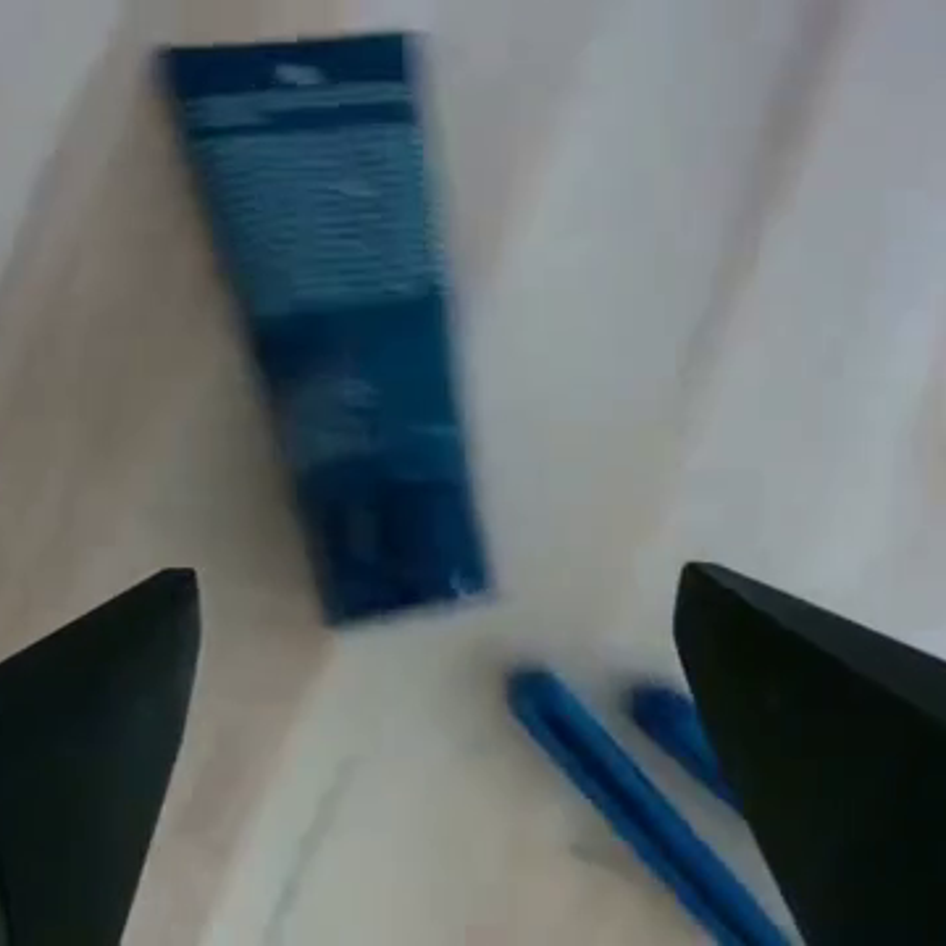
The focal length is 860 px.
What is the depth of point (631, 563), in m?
0.16
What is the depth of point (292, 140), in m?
0.14
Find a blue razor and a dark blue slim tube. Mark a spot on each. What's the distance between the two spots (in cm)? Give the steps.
Blue razor: at (608, 750), depth ~ 15.0 cm
Dark blue slim tube: at (327, 314), depth ~ 13.4 cm
Difference across the image ~ 8.8 cm
Depth difference = 15.0 - 13.4 = 1.6 cm
Total distance = sqrt(difference across the image**2 + depth difference**2) = sqrt(8.8**2 + 1.6**2) = 8.9 cm
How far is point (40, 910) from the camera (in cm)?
6.7
